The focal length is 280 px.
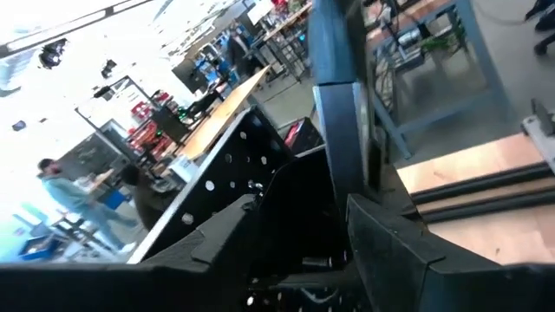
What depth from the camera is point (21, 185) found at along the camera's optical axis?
11.777 feet

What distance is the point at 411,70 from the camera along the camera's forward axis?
2.528 metres

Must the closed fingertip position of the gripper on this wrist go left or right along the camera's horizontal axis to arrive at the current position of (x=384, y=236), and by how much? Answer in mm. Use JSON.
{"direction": "right", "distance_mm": 19}

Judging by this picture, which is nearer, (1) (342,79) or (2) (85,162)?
(1) (342,79)

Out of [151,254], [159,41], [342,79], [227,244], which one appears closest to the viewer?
[227,244]

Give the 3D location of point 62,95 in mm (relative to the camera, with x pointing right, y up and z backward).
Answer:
(-2825, 815, -3610)

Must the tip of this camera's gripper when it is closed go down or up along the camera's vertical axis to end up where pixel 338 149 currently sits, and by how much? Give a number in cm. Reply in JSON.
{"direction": "up", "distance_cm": 2.3}

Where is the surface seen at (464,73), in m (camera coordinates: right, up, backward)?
(1.313, 0.604, -1.971)

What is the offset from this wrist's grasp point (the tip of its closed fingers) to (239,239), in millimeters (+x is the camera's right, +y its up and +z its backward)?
(-21, -3, 32)

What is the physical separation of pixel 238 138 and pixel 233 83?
464.5 centimetres

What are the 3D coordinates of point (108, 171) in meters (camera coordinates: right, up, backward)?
(-2.386, -0.179, -3.902)

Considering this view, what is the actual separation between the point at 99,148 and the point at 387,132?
3713 millimetres

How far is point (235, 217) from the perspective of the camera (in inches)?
3.21

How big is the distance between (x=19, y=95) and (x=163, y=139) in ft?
6.045

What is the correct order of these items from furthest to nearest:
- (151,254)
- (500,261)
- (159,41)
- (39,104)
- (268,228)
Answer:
(159,41), (39,104), (500,261), (268,228), (151,254)

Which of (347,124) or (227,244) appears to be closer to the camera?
(227,244)

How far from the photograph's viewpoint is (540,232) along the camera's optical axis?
407mm

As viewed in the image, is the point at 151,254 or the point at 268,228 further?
the point at 268,228

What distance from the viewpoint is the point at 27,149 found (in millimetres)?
3517

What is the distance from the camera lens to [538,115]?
1.695ft

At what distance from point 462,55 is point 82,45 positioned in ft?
13.889

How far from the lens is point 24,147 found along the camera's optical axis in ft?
11.461

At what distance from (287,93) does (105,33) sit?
2.848 m

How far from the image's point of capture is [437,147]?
5.800ft

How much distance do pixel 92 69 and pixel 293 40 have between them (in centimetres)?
304.8

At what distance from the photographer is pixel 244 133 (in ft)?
0.697

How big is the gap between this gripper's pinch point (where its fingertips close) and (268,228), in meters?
0.075
